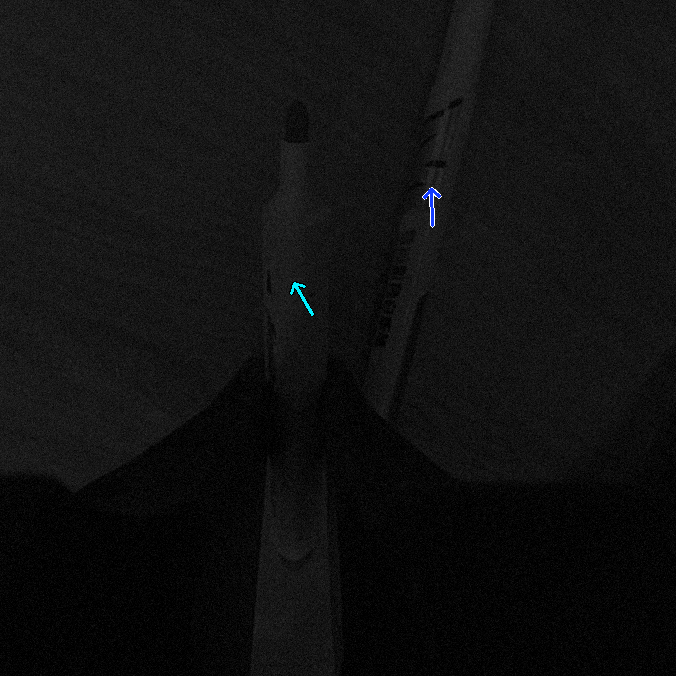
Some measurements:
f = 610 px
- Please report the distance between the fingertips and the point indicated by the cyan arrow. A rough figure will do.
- About 4 cm from the point indicated by the cyan arrow.
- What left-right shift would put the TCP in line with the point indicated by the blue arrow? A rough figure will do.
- 3 cm to the right, more or less.
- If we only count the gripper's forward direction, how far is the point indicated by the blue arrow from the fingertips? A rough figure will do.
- Estimated 2 cm.
